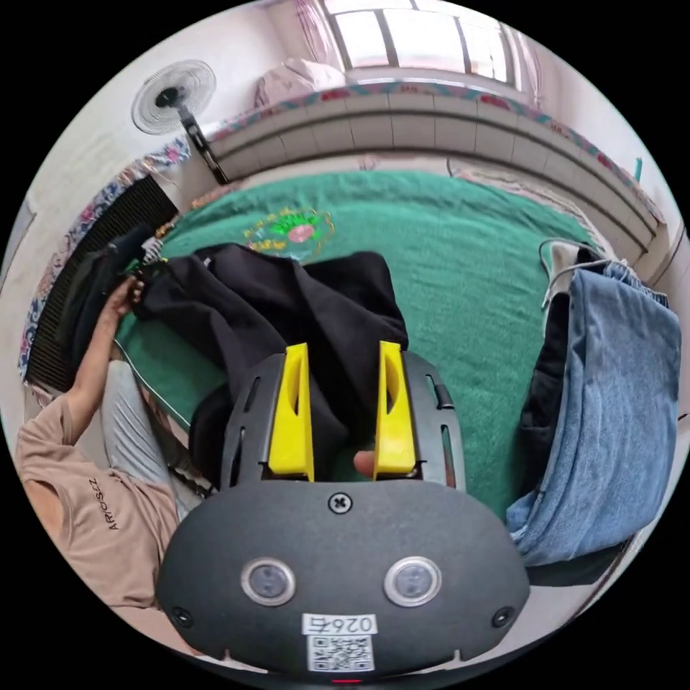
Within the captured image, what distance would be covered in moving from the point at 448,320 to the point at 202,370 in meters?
0.445

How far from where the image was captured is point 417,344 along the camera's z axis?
0.275 meters

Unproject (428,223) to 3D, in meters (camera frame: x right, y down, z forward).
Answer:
(0.175, -0.275, 0.372)

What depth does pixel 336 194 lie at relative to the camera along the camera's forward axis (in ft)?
1.584

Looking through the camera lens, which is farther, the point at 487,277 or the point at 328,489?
the point at 487,277

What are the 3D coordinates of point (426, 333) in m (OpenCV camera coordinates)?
(0.114, -0.024, 0.279)

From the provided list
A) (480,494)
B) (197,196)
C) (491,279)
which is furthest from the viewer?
(197,196)

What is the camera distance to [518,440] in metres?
0.198

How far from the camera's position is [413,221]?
38.0cm

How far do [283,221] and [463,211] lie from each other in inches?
18.54

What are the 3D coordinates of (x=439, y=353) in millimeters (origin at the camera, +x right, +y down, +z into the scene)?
(128, 6, 265)

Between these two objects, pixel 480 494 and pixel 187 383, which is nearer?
pixel 480 494

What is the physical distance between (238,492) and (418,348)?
0.872 ft

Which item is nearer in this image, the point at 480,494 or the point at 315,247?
the point at 480,494

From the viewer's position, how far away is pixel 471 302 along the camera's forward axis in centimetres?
28.5

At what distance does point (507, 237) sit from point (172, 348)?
818 millimetres

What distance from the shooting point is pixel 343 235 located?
15.50 inches

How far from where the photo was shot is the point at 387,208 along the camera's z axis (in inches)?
16.32

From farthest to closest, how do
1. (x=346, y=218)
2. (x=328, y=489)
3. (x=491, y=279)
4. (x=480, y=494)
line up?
(x=346, y=218)
(x=491, y=279)
(x=480, y=494)
(x=328, y=489)

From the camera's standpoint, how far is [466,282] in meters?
0.299

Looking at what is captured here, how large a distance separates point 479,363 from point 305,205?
585 millimetres

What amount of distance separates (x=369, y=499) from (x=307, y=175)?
88.4 centimetres

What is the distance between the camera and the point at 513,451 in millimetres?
195
